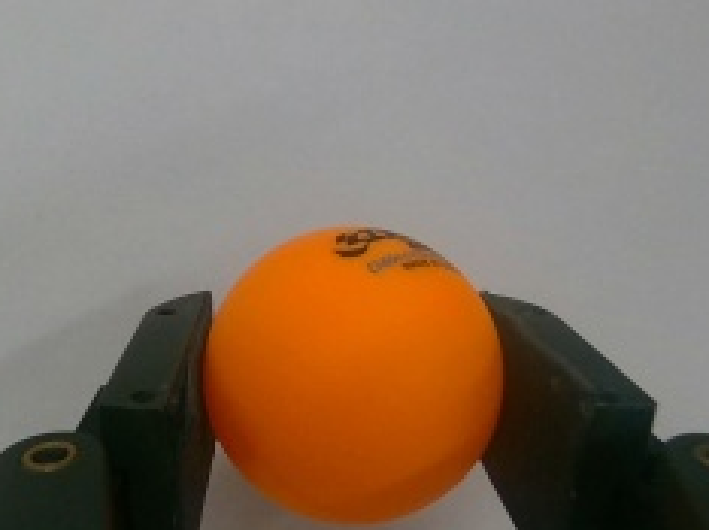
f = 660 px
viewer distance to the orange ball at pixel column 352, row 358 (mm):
67
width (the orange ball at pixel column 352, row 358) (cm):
3.3
